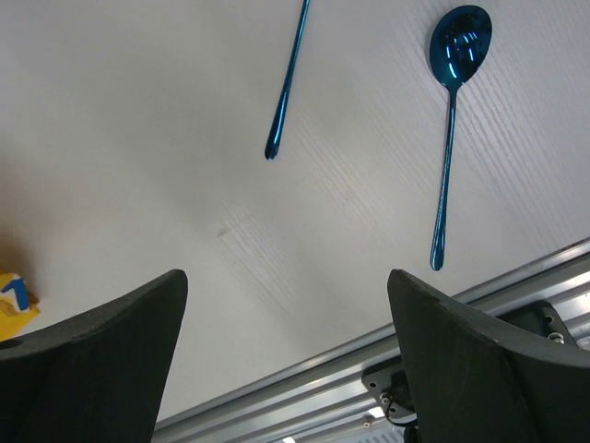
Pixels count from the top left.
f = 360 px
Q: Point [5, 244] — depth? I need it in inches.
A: Approx. 16.9 inches
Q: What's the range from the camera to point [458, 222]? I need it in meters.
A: Approx. 0.312 meters
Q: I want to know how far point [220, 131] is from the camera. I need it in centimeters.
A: Approx. 32.1 centimeters
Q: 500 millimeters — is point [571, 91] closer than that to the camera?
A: Yes
